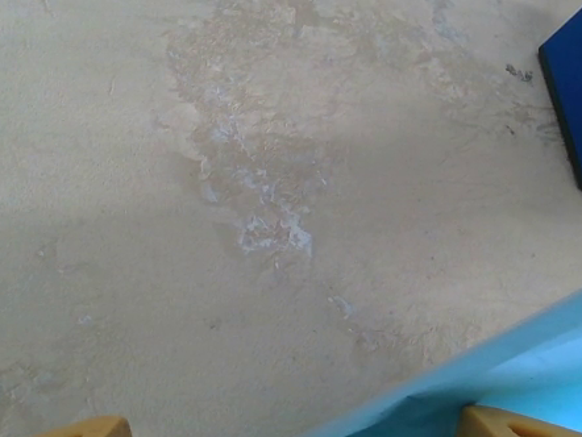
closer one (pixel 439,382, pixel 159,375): pixel 439,382
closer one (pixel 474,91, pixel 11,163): pixel 11,163
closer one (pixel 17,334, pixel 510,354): pixel 510,354
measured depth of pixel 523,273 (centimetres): 33.2
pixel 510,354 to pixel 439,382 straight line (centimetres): 1.3
